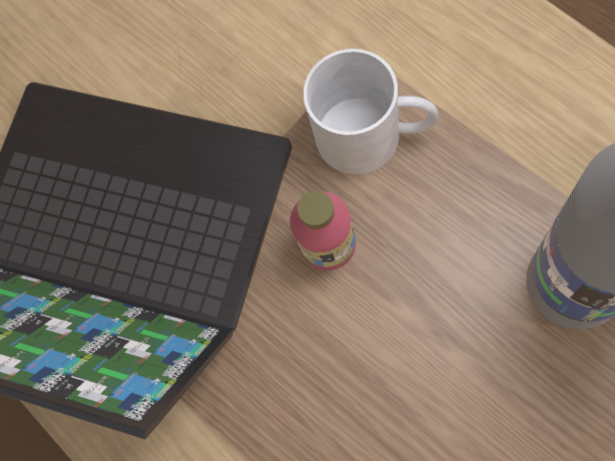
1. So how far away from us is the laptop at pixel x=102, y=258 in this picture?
770 millimeters.
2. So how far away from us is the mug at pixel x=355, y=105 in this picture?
791 millimeters.
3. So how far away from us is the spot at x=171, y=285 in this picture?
753 millimeters.
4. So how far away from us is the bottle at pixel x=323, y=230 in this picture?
662 millimeters.
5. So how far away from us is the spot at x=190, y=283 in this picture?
751 millimeters.
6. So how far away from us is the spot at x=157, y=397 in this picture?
606 millimeters.
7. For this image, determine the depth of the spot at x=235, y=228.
761 millimeters.
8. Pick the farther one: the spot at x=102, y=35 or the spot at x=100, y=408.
The spot at x=102, y=35.
